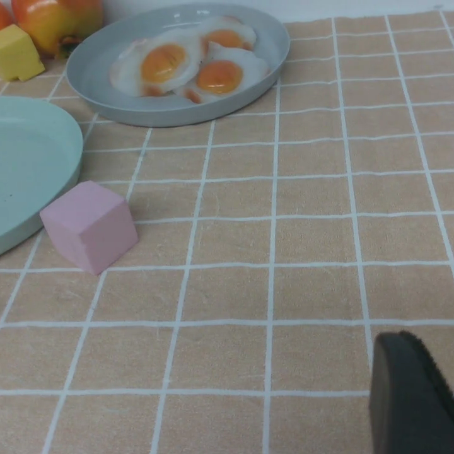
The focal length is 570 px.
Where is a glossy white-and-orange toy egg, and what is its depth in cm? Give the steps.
Location: (156, 67)
Opposite edges: (109, 80), (207, 49)
Span in pixels = √((207 - 109)² + (80 - 49)²) = 103 px
Physical span ≈ 8.8 cm
Depth = focal length · physical span / span in pixels = 570 · 8.8 / 103 = 48.7 cm
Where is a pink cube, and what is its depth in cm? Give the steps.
Location: (88, 221)
Opposite edges: (66, 193), (117, 259)
Span in pixels = √((117 - 66)² + (259 - 193)²) = 83 px
Physical span ≈ 4.8 cm
Depth = focal length · physical span / span in pixels = 570 · 4.8 / 83 = 33.0 cm
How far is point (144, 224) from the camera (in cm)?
35.8
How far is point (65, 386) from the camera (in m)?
0.28
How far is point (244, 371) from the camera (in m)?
0.27
